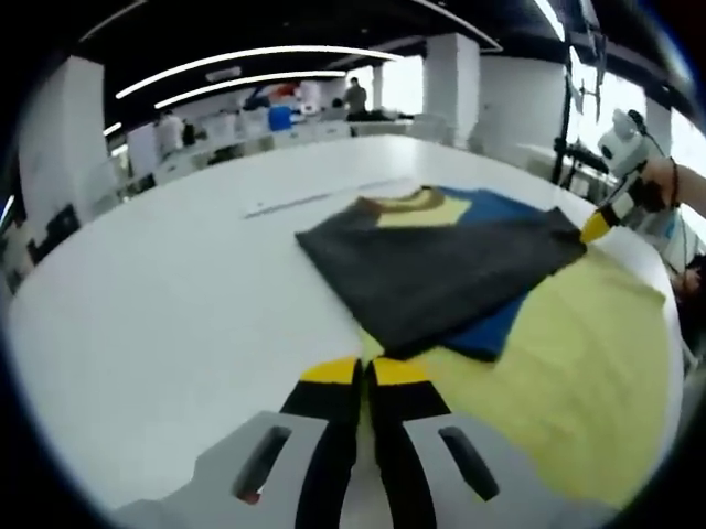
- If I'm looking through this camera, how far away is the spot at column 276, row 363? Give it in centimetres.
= 12.2
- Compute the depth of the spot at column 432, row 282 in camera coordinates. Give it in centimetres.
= 16.7
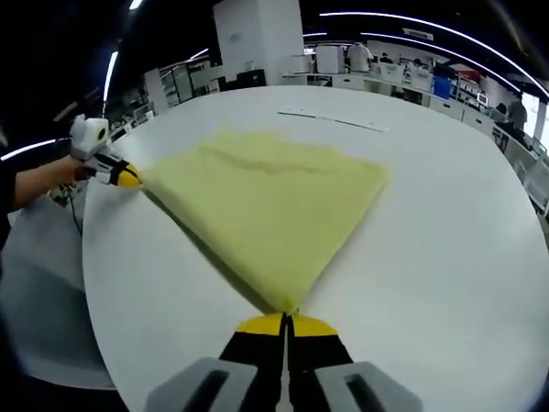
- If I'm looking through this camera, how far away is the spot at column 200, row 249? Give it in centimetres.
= 17.4
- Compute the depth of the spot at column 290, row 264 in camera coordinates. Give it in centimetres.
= 13.9
